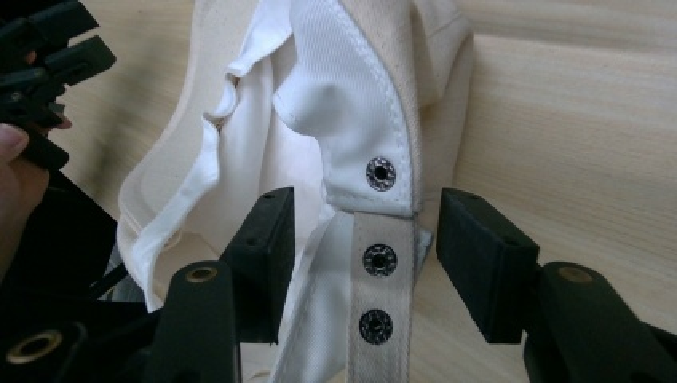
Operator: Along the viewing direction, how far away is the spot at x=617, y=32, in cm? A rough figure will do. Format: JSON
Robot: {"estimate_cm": 14}
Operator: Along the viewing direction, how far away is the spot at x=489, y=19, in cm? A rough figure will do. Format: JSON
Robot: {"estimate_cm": 16}
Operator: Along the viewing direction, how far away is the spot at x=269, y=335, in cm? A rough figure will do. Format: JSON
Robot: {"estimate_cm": 8}
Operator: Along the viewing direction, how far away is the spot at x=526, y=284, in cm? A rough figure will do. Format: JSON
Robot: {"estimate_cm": 7}
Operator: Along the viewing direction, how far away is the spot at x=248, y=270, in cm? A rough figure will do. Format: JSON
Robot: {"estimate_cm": 7}
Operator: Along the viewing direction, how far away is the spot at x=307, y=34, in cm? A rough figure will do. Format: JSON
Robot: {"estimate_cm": 9}
